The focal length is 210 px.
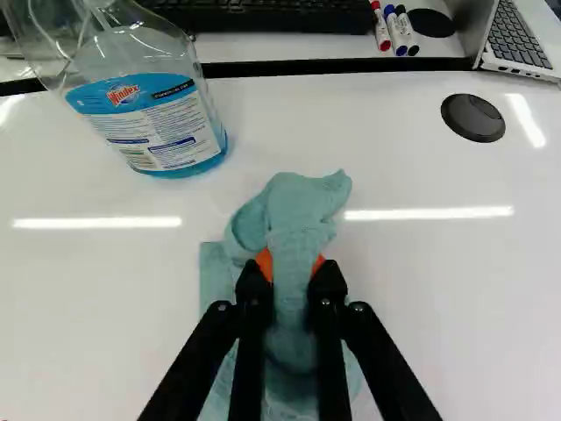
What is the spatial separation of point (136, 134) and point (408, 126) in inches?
12.41

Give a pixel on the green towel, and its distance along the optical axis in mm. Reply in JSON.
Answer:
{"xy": [302, 210], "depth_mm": 161}

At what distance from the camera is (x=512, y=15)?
0.358 metres

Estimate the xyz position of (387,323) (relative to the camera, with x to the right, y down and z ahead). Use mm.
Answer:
(93, 98, 194)

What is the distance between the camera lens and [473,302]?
0.201 metres

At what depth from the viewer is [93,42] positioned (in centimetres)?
13.0

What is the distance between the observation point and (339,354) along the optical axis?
98 millimetres

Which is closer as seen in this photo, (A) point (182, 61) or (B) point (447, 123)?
(A) point (182, 61)

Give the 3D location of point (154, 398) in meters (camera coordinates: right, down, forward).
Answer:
(-0.053, 0.071, 0.081)

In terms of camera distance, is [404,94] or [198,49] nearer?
[404,94]

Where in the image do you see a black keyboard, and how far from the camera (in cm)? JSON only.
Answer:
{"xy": [263, 13], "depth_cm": 31.9}

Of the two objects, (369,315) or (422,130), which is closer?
(369,315)

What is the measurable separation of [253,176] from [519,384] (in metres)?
0.326

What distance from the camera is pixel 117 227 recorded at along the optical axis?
0.221 m

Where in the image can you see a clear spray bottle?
(162, 132)

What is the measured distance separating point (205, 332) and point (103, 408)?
0.154m

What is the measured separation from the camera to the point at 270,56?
32.4cm

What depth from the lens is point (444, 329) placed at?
192 mm

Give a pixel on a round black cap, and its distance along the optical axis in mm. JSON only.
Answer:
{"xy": [474, 117], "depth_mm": 286}

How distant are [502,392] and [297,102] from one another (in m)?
0.381

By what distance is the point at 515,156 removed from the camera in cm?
26.5

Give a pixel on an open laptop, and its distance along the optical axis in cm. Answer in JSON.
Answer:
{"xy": [518, 39], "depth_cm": 33.0}
